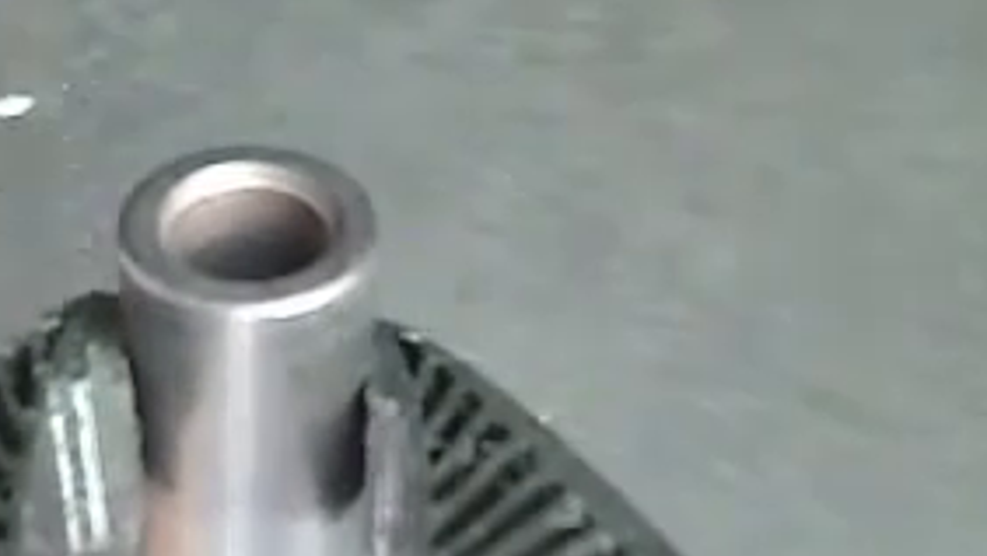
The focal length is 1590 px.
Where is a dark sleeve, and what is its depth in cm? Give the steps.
Pixel: (250, 414)
Edges: (138, 393), (362, 393)
Size in the image = 362 - 138 = 224 px
True size ≈ 1.7 cm
Depth = focal length * true size / size in the image = 1590 * 1.7 / 224 = 12.1 cm
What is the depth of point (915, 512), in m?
0.210
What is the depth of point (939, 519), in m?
0.210
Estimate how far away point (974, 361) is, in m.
0.198
